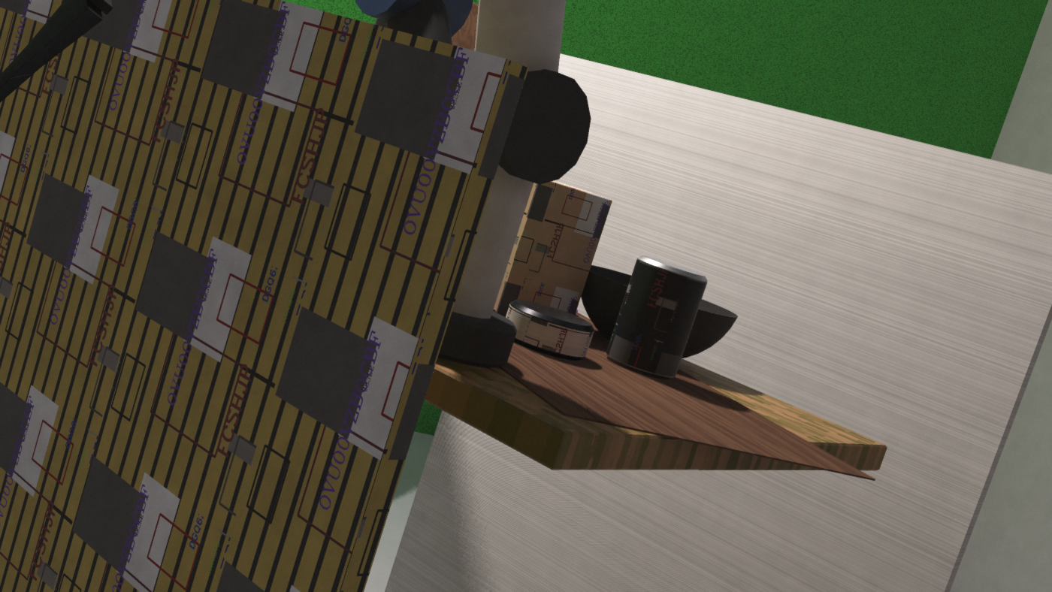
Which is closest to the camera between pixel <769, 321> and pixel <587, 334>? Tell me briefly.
Pretty sure it's pixel <587, 334>.
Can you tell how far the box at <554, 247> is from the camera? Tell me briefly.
The camera is 51.6 inches from the box at <554, 247>.
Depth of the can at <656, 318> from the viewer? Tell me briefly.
It's 47.0 inches away.
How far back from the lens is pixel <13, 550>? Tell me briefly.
I'd say 37.1 inches.
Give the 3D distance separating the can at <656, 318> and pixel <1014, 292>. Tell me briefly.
Estimated: 22.4 inches.
